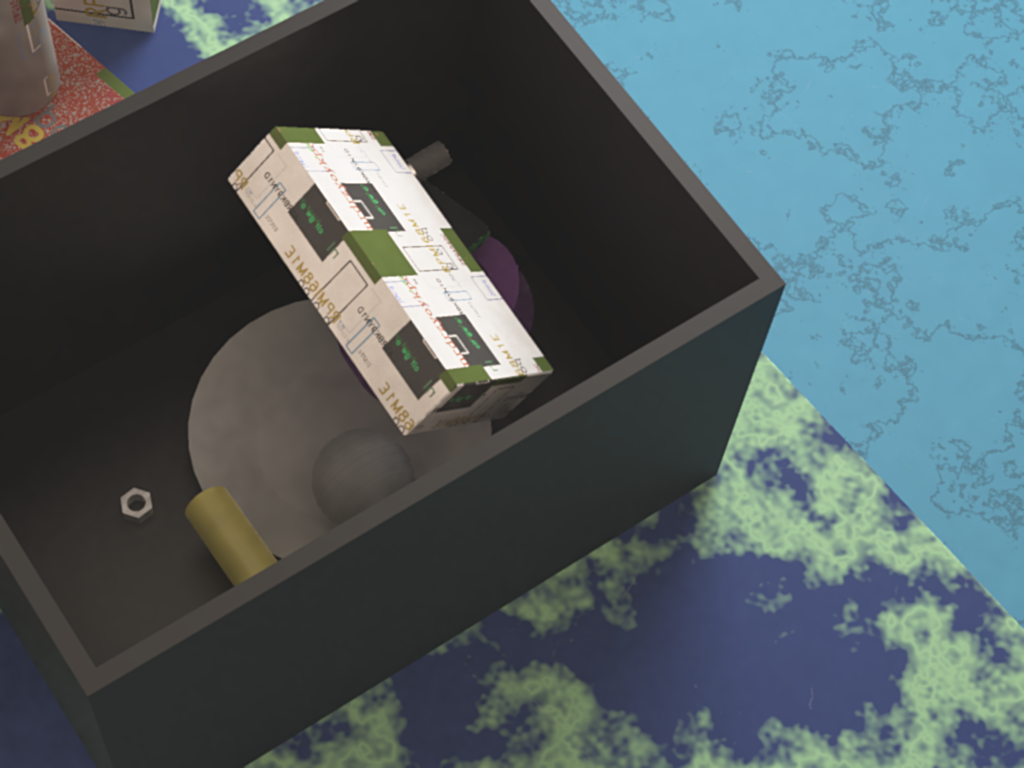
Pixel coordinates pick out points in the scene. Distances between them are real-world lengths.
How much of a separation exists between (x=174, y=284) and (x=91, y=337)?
55mm

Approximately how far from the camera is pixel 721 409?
1099 mm

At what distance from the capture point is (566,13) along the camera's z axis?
219.8 centimetres

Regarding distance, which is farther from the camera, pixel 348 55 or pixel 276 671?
pixel 348 55

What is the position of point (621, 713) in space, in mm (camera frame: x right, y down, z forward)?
(59, 179, 1125)

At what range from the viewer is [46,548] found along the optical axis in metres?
1.144

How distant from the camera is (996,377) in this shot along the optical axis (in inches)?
79.87

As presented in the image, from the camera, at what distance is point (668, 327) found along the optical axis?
112.4cm

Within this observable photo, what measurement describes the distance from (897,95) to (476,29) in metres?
1.119

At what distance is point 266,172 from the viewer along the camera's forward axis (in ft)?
3.337

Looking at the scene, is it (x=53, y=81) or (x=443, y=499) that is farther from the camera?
(x=53, y=81)

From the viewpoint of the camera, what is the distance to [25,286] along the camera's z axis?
1087 mm

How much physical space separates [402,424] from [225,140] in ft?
0.672

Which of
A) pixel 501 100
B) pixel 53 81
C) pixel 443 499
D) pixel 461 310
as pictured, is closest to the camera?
pixel 443 499

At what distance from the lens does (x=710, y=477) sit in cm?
119.1

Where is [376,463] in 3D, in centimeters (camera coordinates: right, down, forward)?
(-7.3, 4.3, 111.5)

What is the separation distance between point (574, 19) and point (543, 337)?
3.397ft
